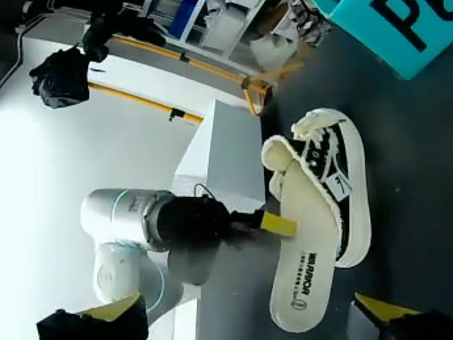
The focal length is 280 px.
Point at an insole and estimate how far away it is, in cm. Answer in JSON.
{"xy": [302, 285], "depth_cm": 29.3}
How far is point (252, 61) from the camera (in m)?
2.480
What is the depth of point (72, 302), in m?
1.274
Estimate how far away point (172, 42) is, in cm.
204.8
